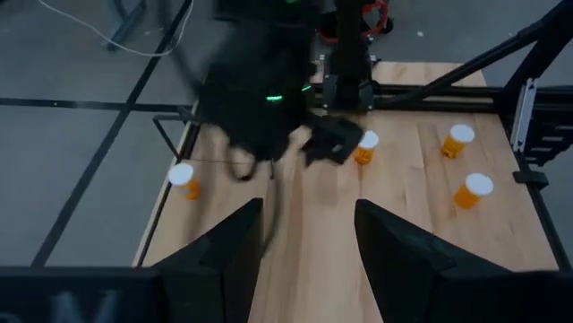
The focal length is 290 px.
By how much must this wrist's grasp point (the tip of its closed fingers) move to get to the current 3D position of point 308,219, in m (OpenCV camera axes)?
(0.030, 0.089, 0.465)

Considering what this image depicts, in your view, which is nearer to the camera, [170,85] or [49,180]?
[49,180]

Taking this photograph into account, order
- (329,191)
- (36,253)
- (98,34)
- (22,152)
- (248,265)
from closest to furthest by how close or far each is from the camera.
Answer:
(248,265), (329,191), (36,253), (22,152), (98,34)

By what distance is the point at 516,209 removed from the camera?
558 millimetres

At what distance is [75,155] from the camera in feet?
5.884

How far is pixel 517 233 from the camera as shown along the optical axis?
532 millimetres

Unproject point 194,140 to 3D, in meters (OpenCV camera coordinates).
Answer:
(-0.225, -0.058, 0.698)

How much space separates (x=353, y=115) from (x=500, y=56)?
12.27 inches

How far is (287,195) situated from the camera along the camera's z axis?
1.989 feet

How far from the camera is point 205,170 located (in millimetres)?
598

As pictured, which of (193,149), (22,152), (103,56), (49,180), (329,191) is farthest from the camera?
(103,56)

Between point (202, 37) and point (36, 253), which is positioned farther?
point (202, 37)

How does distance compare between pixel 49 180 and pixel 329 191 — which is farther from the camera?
pixel 49 180

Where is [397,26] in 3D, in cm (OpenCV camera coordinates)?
(87.4, -109.8, 229.5)

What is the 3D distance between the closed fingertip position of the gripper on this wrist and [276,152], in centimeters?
18.6

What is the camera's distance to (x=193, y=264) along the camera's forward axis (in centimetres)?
6.1

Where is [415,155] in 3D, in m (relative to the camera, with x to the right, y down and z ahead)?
(0.282, -0.019, 0.640)

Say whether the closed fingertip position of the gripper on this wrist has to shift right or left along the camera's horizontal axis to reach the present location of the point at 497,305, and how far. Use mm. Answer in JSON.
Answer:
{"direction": "right", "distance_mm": 23}

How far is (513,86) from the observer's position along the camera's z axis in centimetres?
62.9

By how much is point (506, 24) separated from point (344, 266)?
264.7 cm

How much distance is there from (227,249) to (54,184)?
211.8 cm

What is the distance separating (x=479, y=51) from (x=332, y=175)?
210.6 cm

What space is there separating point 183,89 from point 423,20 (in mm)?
1952

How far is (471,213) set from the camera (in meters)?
0.560

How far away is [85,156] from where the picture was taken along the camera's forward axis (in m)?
1.783

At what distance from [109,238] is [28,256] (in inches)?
16.17

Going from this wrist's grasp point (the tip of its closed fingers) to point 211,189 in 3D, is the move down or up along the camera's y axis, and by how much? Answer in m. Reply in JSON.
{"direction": "down", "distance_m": 0.031}
